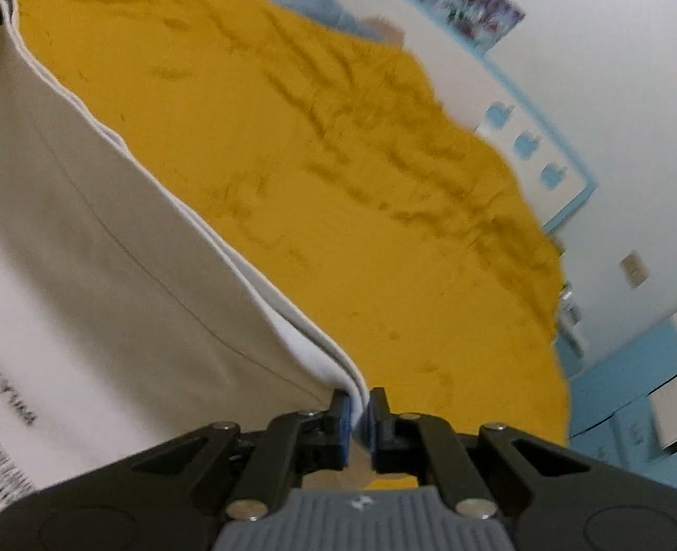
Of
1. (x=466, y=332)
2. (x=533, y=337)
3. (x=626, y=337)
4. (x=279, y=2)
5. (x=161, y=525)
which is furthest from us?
(x=626, y=337)

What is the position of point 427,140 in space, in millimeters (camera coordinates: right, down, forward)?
(257, -406, 1085)

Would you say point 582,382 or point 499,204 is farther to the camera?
point 582,382

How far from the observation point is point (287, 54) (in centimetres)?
93.9

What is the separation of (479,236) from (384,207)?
0.414 metres

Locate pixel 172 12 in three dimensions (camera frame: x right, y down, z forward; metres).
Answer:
(-0.386, -0.604, 0.675)

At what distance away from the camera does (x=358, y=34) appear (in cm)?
116.1

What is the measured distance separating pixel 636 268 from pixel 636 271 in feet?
0.056

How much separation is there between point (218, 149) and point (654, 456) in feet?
5.272

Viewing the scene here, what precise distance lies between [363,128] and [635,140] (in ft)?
4.050

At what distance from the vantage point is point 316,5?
1098 millimetres

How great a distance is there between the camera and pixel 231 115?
57.3 centimetres

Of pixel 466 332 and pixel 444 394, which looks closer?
pixel 444 394

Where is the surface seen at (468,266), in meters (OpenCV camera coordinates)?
(0.288, -0.023, 0.828)

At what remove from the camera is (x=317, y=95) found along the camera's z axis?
0.897 meters

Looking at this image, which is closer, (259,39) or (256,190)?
(256,190)

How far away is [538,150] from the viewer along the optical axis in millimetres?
1409

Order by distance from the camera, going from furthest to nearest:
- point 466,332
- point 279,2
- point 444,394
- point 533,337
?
point 279,2, point 533,337, point 466,332, point 444,394

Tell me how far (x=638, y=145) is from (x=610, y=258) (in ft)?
1.778

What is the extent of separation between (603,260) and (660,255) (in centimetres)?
31.0

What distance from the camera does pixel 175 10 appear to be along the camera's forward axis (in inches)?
26.94

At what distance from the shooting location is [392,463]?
8.9 centimetres

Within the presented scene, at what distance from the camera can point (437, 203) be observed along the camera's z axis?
2.812ft
